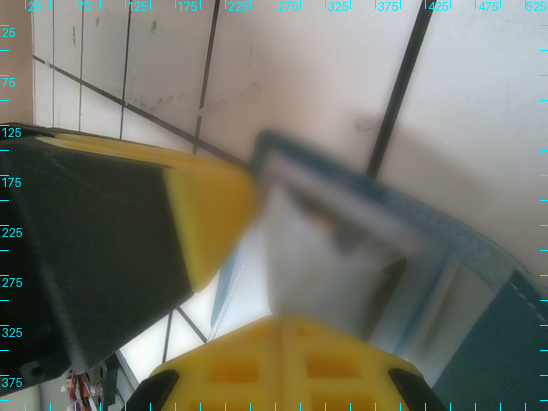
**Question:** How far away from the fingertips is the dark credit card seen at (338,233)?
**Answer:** 0.04 m, roughly.

